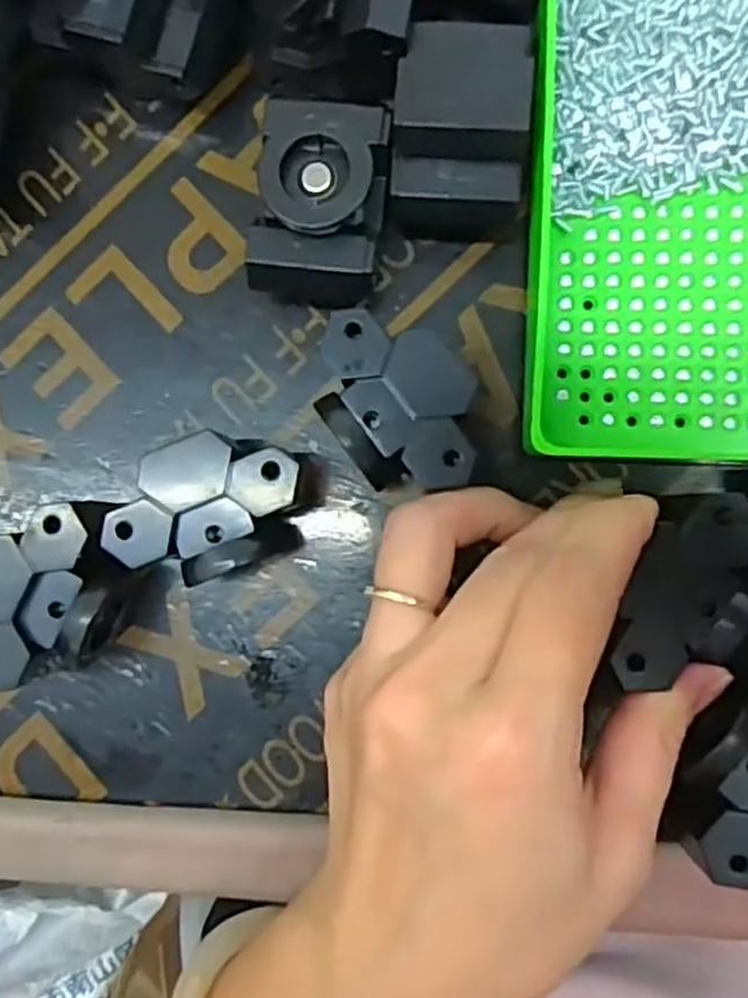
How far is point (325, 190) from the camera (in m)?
0.230
